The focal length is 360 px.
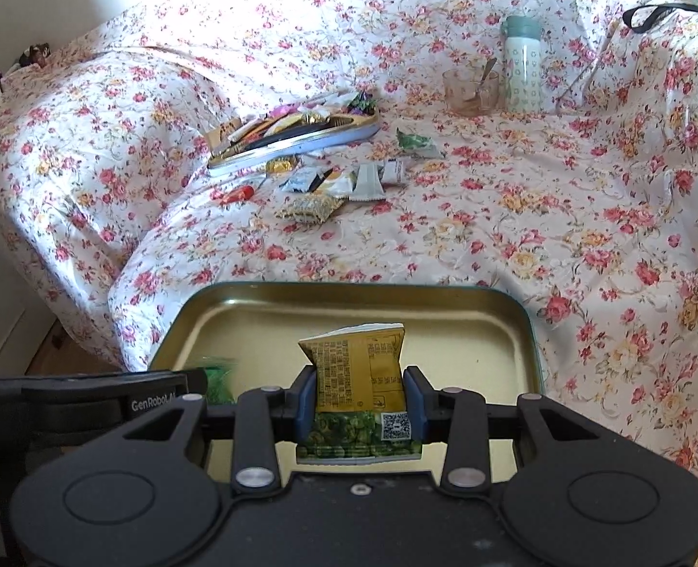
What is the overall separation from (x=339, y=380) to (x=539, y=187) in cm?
35.5

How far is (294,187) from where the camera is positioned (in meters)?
0.468

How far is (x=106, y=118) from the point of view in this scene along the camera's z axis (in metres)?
0.463

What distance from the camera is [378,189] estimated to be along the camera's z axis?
0.408 m

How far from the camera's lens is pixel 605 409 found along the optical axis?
9.71 inches

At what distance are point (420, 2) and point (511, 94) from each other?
0.218 metres

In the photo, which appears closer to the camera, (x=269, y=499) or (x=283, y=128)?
(x=269, y=499)

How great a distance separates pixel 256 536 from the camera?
4.2 centimetres

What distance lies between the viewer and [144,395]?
13.0 centimetres

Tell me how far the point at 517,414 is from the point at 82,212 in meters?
0.582

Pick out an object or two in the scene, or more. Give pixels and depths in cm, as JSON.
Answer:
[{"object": "flowery cloth", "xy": [547, 220], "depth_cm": 32.5}]

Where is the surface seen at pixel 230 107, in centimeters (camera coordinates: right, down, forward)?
(-25.5, -37.3, 67.4)

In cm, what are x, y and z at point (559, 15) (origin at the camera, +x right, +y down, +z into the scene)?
(33.6, -44.1, 39.0)

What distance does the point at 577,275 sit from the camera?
0.268 m

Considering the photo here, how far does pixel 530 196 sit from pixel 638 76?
0.269m

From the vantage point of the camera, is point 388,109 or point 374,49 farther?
point 388,109

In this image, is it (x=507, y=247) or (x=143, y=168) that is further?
(x=143, y=168)

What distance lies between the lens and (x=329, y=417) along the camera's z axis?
0.127m
